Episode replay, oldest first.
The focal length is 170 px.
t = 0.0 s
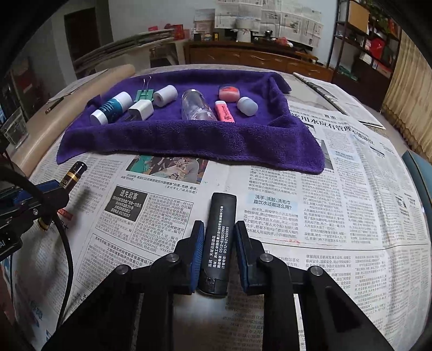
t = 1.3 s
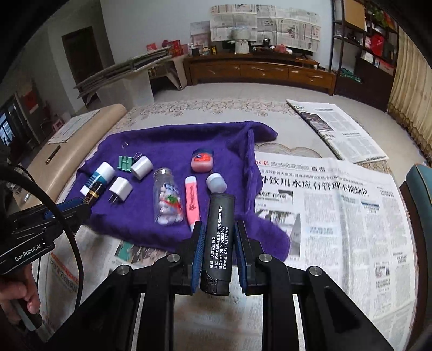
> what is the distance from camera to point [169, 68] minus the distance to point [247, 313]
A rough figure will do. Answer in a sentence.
Point [169, 68] sits 58 inches further back.
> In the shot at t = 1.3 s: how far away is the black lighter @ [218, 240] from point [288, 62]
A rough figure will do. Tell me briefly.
Looks like 82 inches.
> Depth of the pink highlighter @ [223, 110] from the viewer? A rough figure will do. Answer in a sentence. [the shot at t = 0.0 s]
It's 8 inches away.
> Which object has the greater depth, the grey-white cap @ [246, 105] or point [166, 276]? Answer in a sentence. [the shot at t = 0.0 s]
The more distant is the grey-white cap @ [246, 105].
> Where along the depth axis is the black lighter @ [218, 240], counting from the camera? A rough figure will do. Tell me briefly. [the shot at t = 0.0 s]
4 inches.
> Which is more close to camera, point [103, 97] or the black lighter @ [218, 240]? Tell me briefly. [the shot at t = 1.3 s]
The black lighter @ [218, 240], it seems.
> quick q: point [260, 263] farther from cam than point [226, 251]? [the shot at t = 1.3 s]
no
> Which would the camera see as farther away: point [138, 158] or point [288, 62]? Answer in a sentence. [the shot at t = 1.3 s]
Point [288, 62] is the farther one.
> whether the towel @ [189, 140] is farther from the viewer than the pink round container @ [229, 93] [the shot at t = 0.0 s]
no
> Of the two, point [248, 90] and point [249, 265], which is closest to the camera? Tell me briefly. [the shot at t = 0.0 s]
Looks like point [249, 265].
